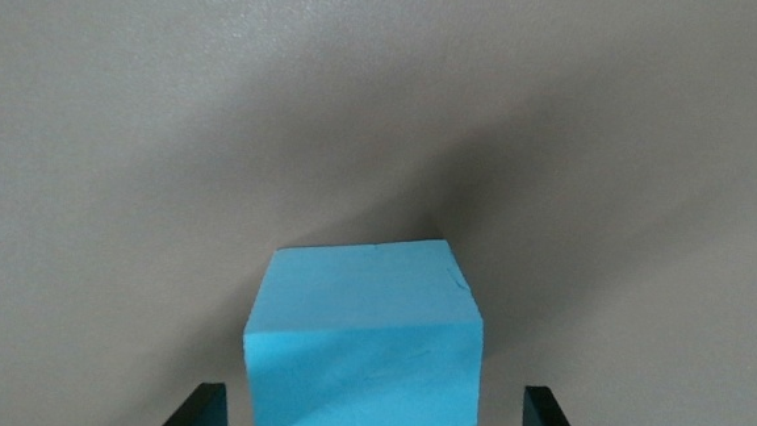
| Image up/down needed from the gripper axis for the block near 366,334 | Up |
